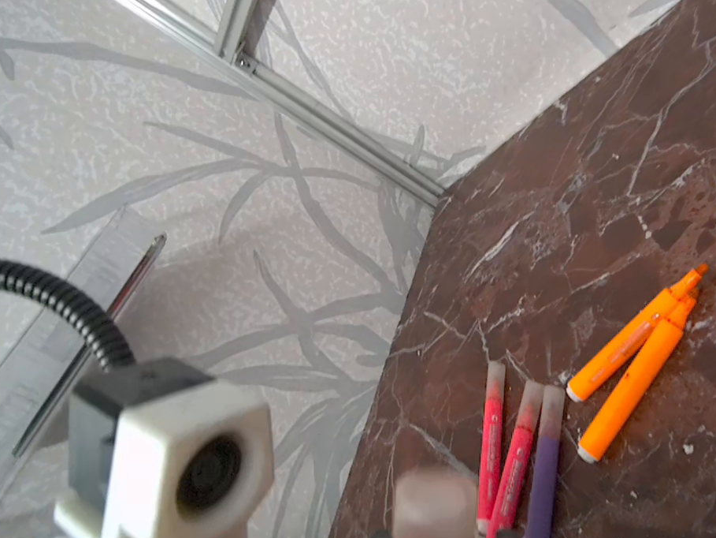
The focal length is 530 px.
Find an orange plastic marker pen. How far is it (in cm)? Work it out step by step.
Pixel: (667, 335)
Edge pixels: (583, 459), (693, 296)
Size in the image = √((693 - 583)² + (459 - 296)²) = 197 px
Real size ≈ 11.8 cm
Distance = focal length · real size / size in the image = 530 · 11.8 / 197 = 31.7 cm
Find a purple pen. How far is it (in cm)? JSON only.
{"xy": [546, 457], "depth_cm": 36.9}
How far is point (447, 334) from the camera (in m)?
0.62
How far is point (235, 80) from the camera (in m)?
0.82
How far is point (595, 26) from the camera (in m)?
0.61
